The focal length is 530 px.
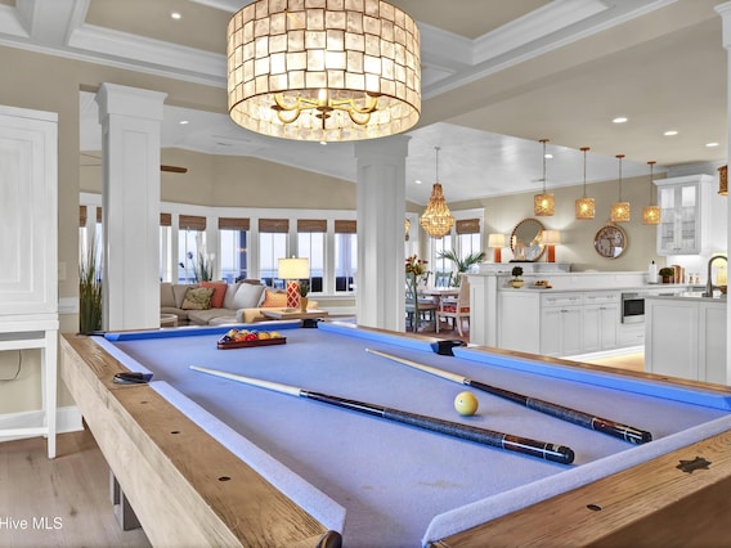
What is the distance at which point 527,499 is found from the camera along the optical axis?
28.9 inches

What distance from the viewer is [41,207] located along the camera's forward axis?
327cm

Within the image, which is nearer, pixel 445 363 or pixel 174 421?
pixel 174 421

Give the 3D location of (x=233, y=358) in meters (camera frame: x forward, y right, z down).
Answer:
(2.16, -0.53, 0.34)

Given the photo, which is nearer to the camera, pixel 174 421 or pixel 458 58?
pixel 174 421

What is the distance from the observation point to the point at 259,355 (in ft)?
7.29

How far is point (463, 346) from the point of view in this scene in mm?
2222

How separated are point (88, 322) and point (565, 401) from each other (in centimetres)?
371

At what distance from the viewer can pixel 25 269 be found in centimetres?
324

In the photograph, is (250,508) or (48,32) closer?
(250,508)

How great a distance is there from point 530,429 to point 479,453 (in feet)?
0.80

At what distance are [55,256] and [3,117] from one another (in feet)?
2.85

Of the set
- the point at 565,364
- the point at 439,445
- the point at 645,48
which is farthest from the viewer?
the point at 645,48

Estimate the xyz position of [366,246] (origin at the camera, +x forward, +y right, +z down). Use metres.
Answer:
(5.36, 0.01, -0.28)

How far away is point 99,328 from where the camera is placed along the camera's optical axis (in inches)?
162

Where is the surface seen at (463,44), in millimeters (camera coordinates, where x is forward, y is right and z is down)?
(3876, 712, -1662)

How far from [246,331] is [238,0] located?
1.96 m

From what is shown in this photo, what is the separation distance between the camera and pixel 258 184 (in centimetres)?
1015

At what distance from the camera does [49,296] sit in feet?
10.8

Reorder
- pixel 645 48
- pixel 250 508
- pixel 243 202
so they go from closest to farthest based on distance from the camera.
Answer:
pixel 250 508 < pixel 645 48 < pixel 243 202

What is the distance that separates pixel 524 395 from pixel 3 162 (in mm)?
3274

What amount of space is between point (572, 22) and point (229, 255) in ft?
25.6

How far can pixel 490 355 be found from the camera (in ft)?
6.63
